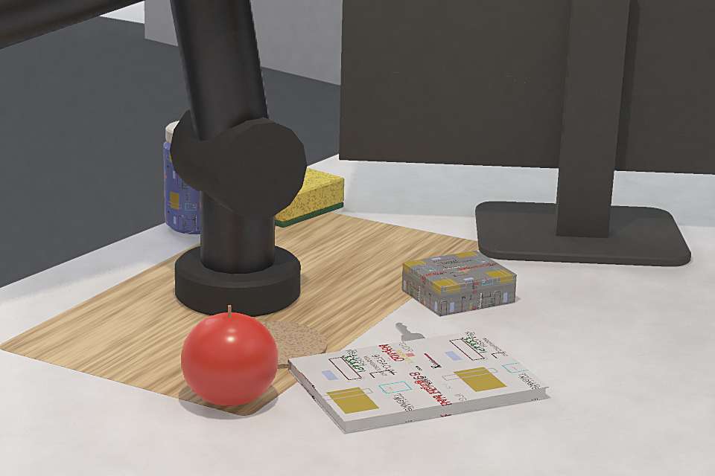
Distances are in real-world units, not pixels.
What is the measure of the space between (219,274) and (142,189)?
3486 millimetres

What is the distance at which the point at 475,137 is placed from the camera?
58.93 inches

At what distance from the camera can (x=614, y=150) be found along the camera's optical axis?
1467mm

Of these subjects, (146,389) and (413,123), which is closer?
(146,389)

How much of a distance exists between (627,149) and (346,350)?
1.486ft

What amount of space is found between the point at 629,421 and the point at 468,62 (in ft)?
1.610

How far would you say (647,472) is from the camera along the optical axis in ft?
3.414

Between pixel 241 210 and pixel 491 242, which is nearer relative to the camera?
pixel 241 210

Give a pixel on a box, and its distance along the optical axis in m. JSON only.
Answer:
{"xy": [459, 282], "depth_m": 1.310}

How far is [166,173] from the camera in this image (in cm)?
149.4

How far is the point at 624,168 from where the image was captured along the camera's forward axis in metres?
1.500

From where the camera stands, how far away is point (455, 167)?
1.765 metres

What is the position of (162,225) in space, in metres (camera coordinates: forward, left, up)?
(1.530, 0.211, 0.013)

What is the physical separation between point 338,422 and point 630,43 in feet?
1.892

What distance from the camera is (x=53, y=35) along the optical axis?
7049mm

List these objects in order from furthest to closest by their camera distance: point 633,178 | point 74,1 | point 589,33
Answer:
point 633,178 → point 589,33 → point 74,1

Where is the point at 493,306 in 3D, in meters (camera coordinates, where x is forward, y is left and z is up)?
(1.335, -0.128, -0.064)

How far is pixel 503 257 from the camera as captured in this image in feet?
4.772
